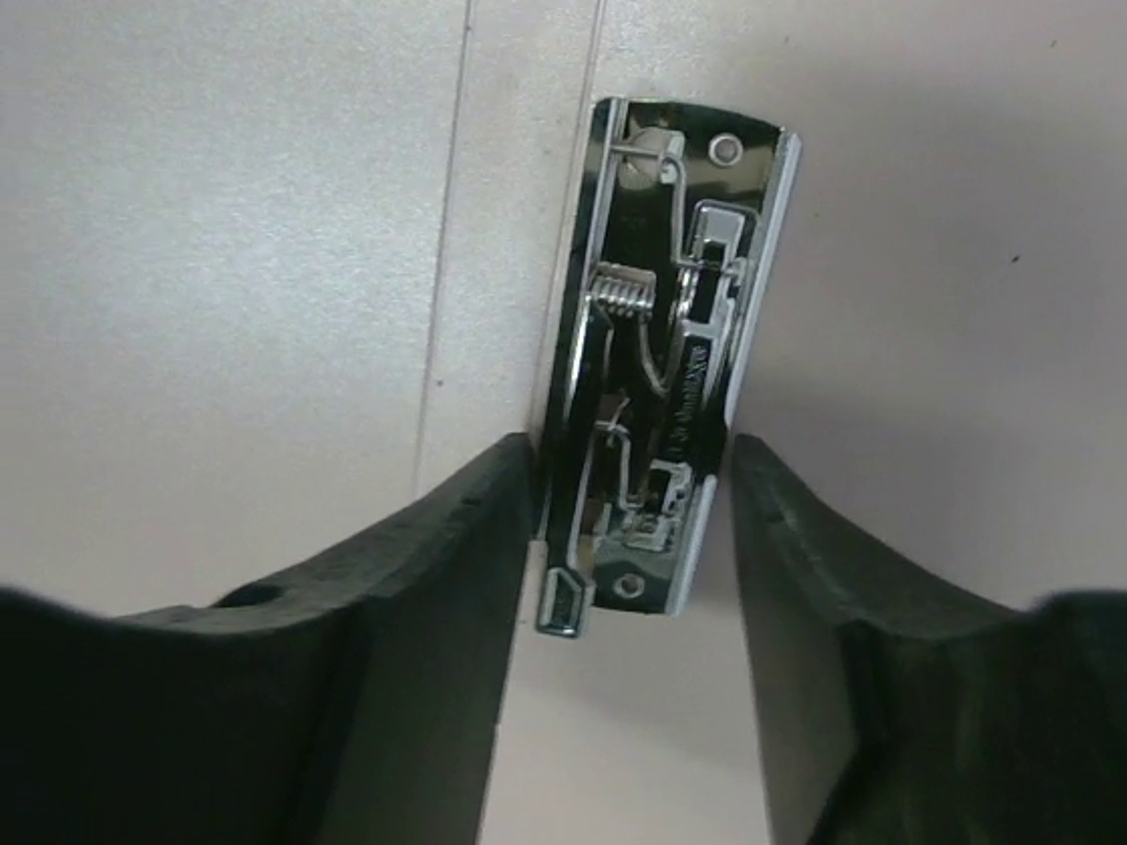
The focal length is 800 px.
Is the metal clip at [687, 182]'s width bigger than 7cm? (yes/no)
no
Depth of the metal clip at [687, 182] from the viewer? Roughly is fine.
5in
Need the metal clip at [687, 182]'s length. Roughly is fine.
4in
